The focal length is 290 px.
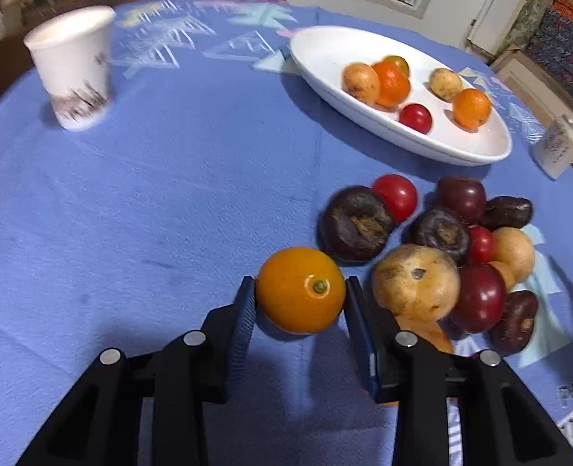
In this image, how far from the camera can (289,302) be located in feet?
0.34

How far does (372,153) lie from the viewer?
210 mm

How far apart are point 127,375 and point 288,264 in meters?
0.07

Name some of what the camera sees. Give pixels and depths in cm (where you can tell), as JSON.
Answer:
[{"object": "blue tablecloth", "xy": [163, 197], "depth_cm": 15.7}, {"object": "dark wrinkled fruit", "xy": [356, 223], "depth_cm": 14.4}, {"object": "paper cup", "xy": [73, 65]}, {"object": "white plate", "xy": [452, 140]}, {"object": "orange", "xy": [301, 290], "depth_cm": 10.3}, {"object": "tan round fruit", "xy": [415, 282], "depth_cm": 12.2}]

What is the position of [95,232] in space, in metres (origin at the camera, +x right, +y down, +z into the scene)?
(-0.108, 0.002, 0.135)

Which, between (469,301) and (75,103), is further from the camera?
(75,103)

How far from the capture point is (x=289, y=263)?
0.362 ft

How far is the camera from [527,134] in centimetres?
34.3

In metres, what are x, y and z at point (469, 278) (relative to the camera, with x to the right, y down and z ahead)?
(0.096, 0.025, 0.128)

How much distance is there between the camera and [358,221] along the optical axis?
144mm

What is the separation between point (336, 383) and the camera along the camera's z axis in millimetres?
120

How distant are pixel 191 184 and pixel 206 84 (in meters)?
0.12

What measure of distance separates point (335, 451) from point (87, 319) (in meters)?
0.13

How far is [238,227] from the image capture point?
155 millimetres

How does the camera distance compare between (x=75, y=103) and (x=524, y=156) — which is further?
(x=524, y=156)

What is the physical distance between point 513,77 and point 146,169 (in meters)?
1.62

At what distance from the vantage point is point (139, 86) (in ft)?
0.70

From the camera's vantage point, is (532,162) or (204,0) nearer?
(532,162)
